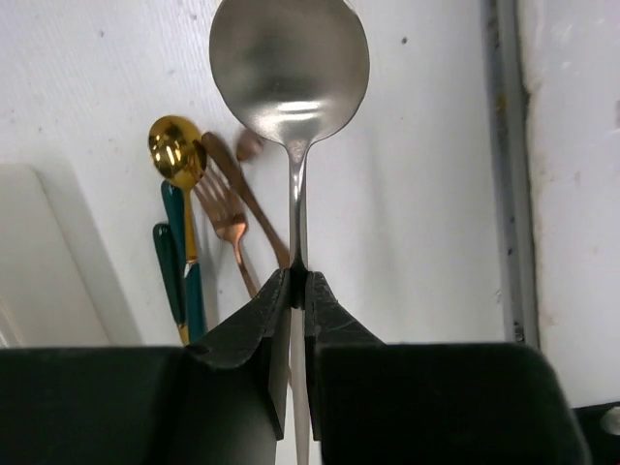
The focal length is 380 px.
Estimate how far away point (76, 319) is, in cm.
28.5
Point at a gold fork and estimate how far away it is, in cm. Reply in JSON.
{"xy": [220, 202], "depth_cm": 27.2}
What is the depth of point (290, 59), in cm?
12.5
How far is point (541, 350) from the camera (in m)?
0.302
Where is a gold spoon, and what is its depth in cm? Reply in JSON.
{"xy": [172, 135], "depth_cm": 25.2}
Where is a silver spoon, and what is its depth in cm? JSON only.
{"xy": [292, 62], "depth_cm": 12.5}
